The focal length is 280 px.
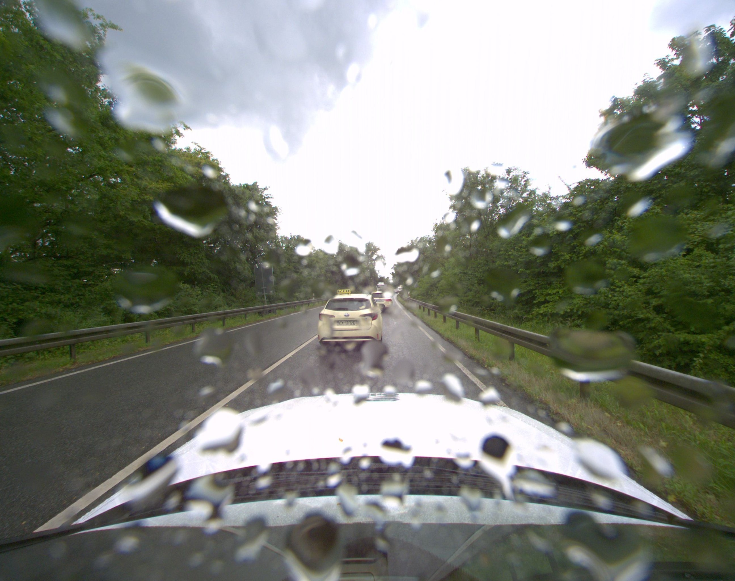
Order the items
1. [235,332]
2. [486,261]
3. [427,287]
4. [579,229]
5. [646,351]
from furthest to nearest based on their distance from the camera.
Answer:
[427,287] > [486,261] > [235,332] > [579,229] > [646,351]

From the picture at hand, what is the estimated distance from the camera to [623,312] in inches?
238

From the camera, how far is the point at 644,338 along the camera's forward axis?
5.84m

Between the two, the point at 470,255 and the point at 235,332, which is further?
the point at 470,255

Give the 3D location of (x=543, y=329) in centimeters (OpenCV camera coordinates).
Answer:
(581, 137, 935)

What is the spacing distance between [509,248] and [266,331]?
11.3 metres

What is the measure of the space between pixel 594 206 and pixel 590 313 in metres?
3.72

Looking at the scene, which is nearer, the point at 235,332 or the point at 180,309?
the point at 235,332

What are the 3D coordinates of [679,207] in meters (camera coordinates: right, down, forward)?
(8.34, -2.18, 7.48)

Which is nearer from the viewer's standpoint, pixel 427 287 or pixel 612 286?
pixel 612 286

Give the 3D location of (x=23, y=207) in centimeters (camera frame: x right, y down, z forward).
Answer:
(-993, -228, 781)

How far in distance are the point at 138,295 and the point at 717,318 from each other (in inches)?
645

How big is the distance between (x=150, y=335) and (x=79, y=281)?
434 centimetres

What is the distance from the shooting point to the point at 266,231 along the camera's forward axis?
21.3 metres

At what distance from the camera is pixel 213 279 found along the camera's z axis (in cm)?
1792

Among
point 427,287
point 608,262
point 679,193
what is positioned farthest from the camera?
point 427,287

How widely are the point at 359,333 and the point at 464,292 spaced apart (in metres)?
14.2

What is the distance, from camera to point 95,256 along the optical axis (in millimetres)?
13203

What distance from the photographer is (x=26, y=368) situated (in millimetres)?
6045

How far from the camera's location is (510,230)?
13.5 meters

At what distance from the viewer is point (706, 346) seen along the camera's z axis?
15.8 feet

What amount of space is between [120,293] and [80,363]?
560 cm

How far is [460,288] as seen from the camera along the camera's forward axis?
19849 millimetres
